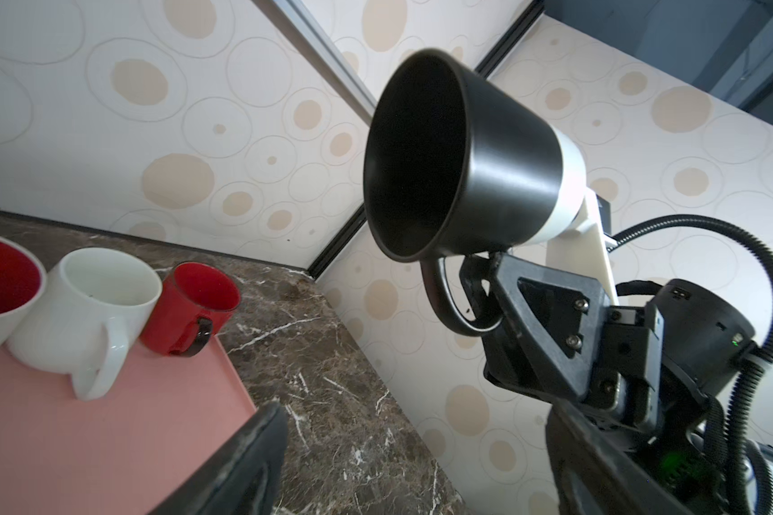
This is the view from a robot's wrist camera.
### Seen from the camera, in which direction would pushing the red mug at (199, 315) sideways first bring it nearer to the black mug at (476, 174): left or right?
right

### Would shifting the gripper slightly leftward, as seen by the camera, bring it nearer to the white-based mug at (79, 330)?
yes

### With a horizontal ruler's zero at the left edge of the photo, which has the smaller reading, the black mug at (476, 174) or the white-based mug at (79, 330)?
the white-based mug

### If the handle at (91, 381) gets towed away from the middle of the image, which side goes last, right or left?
right

